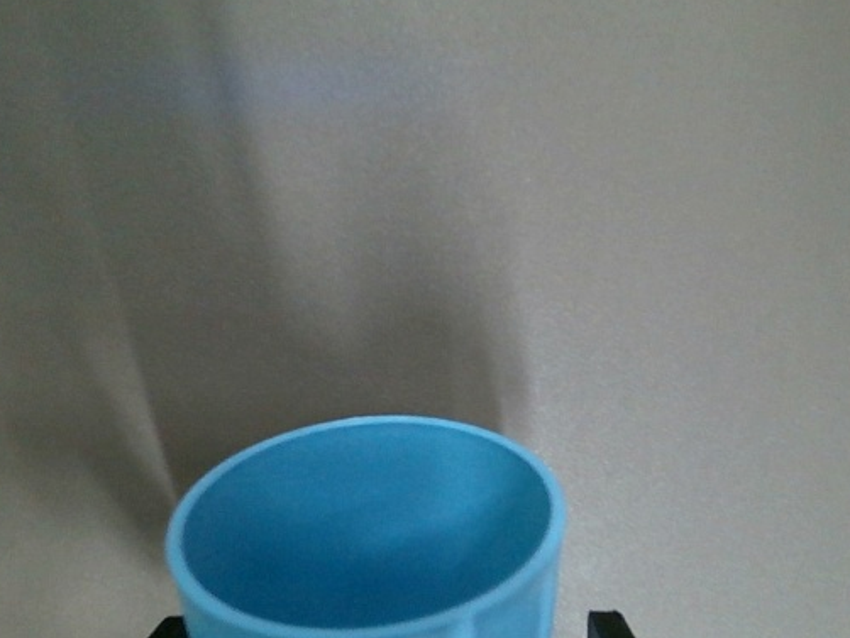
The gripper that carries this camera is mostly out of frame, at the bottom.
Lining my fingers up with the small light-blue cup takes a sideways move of 0.9 cm to the left.
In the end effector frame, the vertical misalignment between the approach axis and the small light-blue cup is 1.5 cm up.
